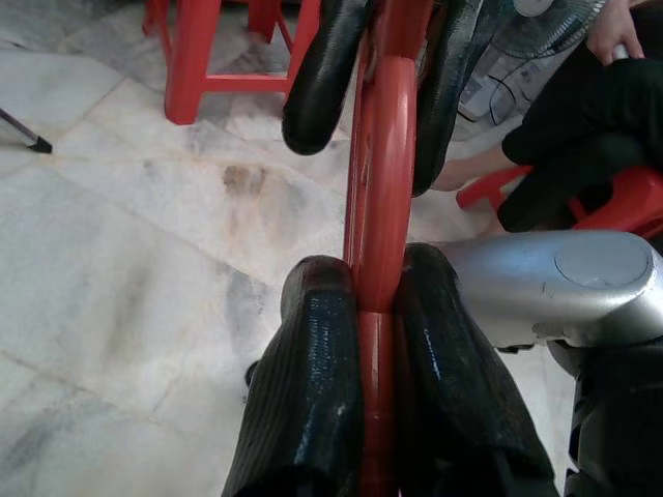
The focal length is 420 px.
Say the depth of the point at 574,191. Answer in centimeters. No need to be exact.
85 centimeters
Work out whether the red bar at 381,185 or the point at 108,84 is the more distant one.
the point at 108,84
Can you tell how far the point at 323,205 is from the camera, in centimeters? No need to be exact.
105 centimeters
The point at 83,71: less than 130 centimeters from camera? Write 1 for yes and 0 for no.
1
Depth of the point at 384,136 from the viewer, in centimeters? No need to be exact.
8 centimeters
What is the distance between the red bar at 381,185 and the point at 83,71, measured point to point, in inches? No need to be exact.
44 inches
